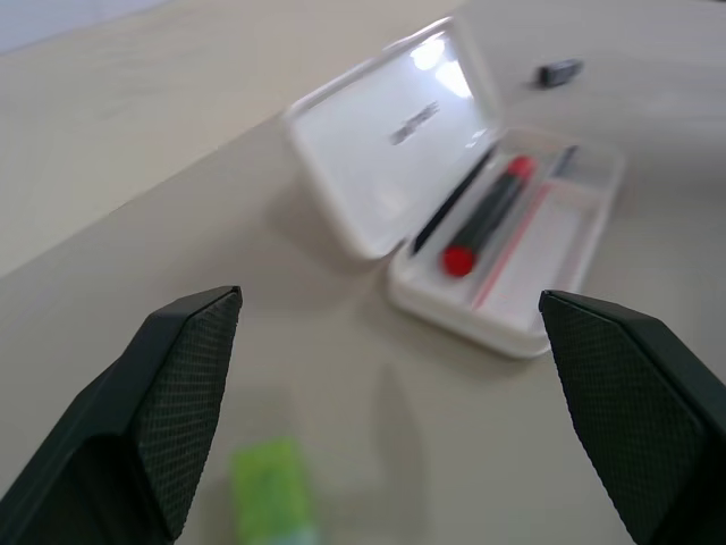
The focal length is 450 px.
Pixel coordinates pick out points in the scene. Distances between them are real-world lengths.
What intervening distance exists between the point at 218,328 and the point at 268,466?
98 mm

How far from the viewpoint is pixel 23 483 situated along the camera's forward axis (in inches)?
2.10

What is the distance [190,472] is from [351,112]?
19.9 cm

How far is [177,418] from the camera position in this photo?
2.67 inches

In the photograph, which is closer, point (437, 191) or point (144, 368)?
point (144, 368)

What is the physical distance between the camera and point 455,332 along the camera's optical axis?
0.219 m

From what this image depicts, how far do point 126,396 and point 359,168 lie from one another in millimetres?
185

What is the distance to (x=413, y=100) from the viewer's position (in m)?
0.271

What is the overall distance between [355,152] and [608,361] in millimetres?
178

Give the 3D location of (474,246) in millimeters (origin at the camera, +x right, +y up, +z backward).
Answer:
(61, 15, -242)

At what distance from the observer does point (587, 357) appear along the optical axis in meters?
0.082

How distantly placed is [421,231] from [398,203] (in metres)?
0.021

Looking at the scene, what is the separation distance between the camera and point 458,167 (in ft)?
0.965

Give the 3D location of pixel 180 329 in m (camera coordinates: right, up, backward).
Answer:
(-0.029, -0.009, -0.072)

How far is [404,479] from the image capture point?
168 mm

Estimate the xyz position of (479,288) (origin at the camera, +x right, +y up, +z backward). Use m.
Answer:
(0.061, -0.008, -0.236)

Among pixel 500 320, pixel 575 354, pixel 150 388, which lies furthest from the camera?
pixel 500 320

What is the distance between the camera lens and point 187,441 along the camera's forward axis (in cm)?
7.0

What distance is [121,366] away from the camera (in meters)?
0.065

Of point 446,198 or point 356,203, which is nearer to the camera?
point 356,203

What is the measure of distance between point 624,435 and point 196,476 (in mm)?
70

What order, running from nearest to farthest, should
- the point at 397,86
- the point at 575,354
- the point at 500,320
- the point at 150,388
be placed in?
the point at 150,388 → the point at 575,354 → the point at 500,320 → the point at 397,86

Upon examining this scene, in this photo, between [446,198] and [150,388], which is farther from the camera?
[446,198]
